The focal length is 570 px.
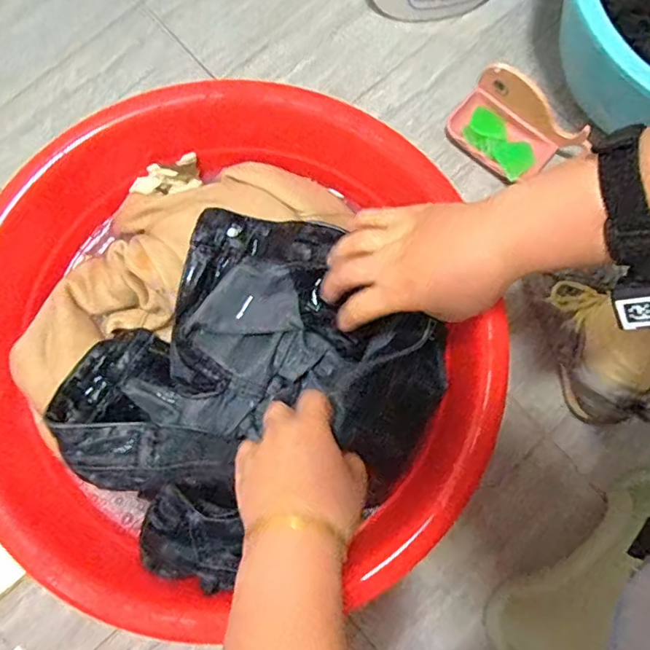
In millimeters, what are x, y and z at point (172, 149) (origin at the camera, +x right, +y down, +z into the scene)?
(-152, -174, 564)

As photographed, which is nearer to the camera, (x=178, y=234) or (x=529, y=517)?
(x=178, y=234)

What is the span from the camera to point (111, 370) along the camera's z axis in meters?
0.52

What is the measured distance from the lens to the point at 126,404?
0.52 metres

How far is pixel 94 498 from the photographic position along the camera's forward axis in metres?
0.52

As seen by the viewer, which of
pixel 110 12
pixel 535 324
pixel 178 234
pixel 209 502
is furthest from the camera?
pixel 110 12

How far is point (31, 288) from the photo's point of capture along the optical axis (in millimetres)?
546

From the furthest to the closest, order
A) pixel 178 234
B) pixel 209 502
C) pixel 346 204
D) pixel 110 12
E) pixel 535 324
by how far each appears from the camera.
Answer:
pixel 110 12, pixel 535 324, pixel 346 204, pixel 178 234, pixel 209 502

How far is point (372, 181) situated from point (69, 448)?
363mm

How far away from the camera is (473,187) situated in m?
0.71

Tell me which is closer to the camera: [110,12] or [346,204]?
[346,204]

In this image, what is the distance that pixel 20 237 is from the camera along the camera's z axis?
1.726ft

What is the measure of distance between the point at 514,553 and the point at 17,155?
0.74 m

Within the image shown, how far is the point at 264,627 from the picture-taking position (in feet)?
0.91

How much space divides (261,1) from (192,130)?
0.32 metres

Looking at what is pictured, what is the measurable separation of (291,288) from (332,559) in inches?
10.00

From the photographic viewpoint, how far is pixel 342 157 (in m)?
0.55

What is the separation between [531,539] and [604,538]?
74 millimetres

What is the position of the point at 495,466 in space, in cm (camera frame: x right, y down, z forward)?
(19.3, 15.9, 64.1)

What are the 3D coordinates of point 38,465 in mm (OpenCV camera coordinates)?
(-254, 124, 504)

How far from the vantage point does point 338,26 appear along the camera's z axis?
2.393ft

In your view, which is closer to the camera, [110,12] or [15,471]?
[15,471]

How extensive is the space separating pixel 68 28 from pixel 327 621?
0.78m
